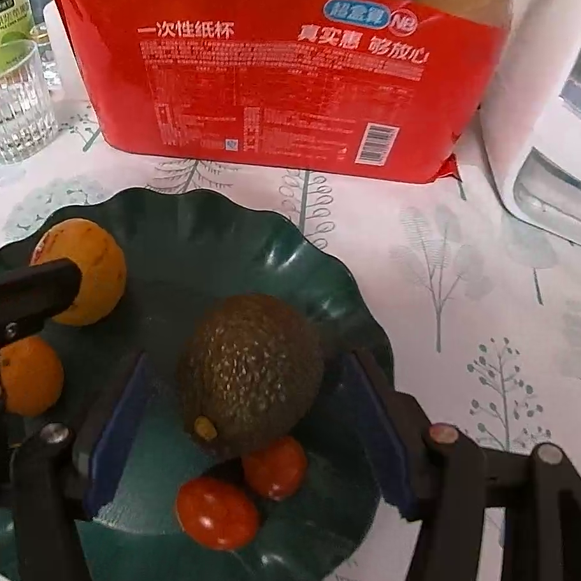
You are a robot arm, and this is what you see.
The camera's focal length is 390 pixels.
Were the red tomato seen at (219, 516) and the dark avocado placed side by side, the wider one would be the dark avocado.
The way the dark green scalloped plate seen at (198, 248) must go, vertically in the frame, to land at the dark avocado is down.
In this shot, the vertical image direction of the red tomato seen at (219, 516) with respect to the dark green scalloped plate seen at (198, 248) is down.
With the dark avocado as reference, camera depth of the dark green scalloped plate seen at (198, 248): farther.
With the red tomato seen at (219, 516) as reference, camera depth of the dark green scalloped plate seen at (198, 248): farther.
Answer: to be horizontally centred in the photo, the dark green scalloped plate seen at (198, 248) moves right.
